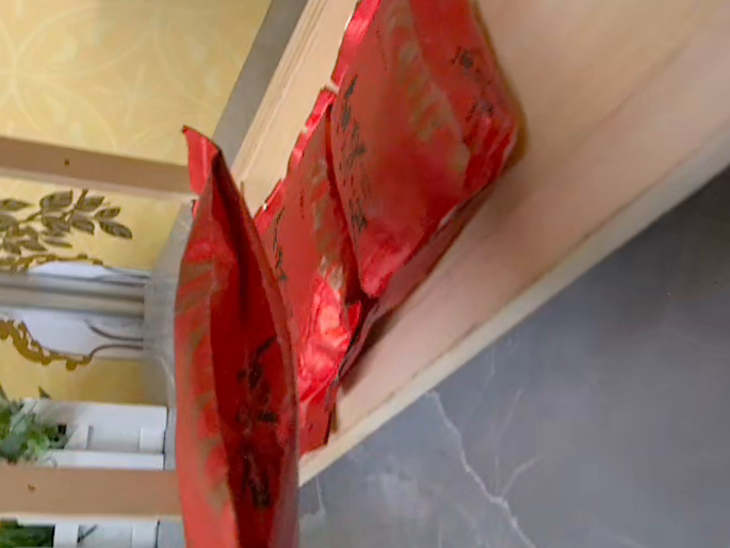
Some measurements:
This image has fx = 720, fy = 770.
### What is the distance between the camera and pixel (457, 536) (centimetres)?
I'd estimate 22.1 centimetres.

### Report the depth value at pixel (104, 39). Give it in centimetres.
Roughly 50.4 centimetres from the viewpoint.

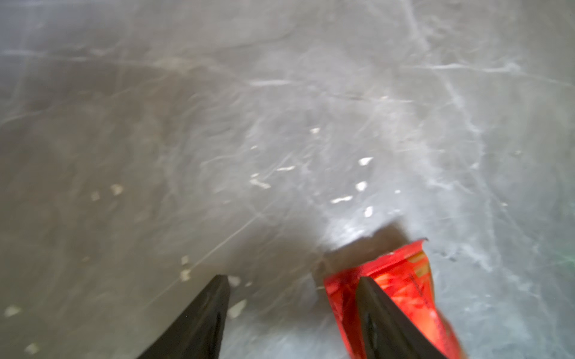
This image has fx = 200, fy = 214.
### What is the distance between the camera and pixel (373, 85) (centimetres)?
I'd estimate 10.9 centimetres.

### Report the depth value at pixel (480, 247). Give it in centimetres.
Roughly 11.7 centimetres from the viewpoint.

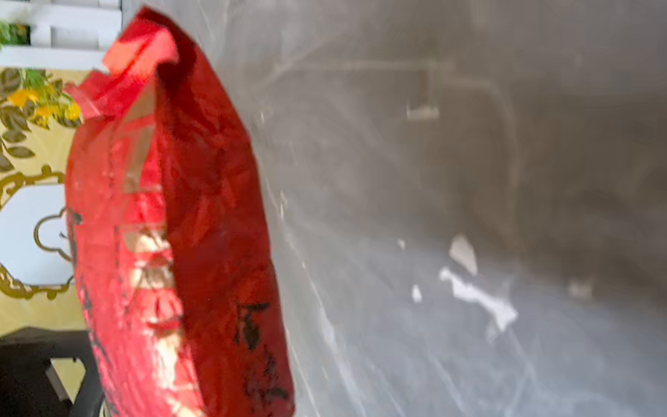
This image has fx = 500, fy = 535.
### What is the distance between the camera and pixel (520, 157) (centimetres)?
I'd estimate 13.2 centimetres.

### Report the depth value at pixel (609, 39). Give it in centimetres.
Roughly 11.6 centimetres from the viewpoint.

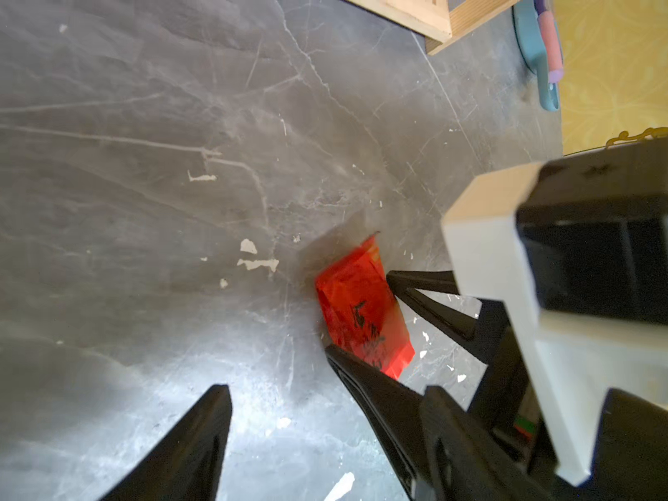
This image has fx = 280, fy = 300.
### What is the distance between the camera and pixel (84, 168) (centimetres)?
I'd estimate 10.6 centimetres.

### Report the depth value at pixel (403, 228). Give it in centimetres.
Roughly 23.0 centimetres from the viewpoint.

